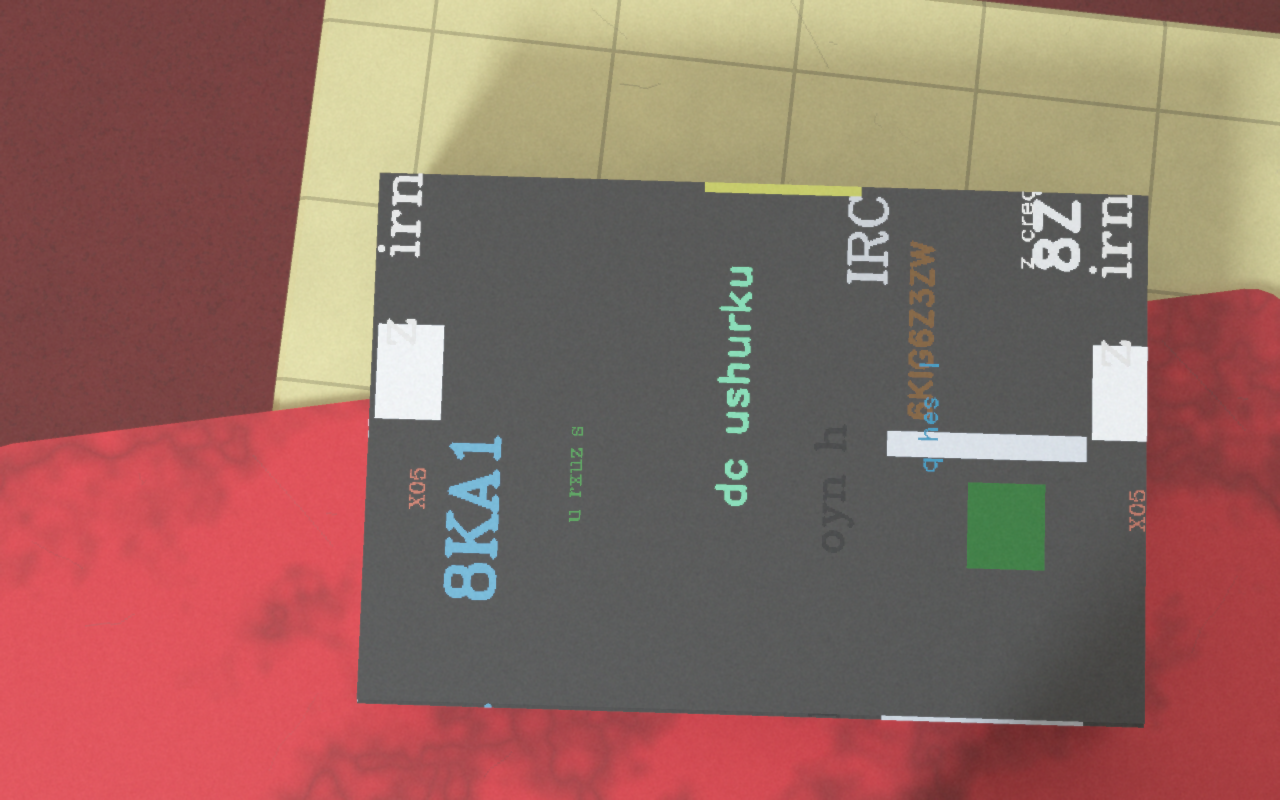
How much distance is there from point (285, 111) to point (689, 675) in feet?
2.709

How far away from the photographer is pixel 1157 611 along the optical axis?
0.537m

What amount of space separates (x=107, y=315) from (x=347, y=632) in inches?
29.94

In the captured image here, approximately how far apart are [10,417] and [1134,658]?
885mm

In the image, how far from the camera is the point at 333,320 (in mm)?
546

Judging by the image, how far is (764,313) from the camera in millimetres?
511

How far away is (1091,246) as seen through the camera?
0.513m

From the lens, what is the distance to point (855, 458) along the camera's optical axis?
1.666ft

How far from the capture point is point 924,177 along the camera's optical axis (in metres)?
0.550

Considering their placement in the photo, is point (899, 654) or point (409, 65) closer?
point (899, 654)

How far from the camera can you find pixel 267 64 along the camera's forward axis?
126.6 centimetres

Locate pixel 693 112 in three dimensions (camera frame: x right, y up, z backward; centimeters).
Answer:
(1.4, 7.4, -55.2)

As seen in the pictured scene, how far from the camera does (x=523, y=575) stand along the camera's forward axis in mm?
505

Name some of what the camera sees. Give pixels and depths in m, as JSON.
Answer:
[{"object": "book", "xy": [757, 450], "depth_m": 0.508}]

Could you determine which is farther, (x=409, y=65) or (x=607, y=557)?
(x=409, y=65)

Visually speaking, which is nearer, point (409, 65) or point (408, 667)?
point (408, 667)

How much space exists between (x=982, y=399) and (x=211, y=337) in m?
0.811

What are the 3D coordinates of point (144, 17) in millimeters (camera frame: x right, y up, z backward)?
(-292, 225, -1269)
